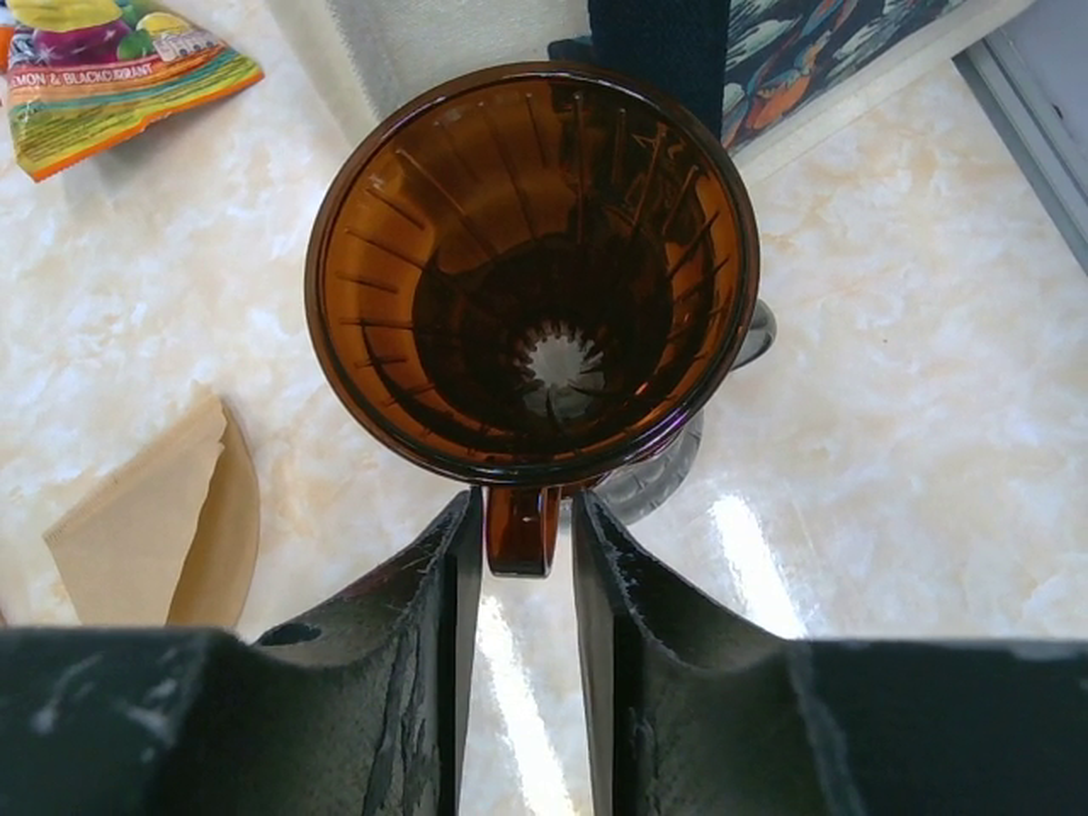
Q: Locate a small handle with one point.
A: [519, 536]
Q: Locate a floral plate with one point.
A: I don't see any floral plate in this image.
Q: Give a pixel on the dripper, and its distance along the optical axis in inches.
A: [531, 274], 7.9 inches
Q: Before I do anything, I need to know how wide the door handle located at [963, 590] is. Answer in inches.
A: The camera can't see the door handle from here.
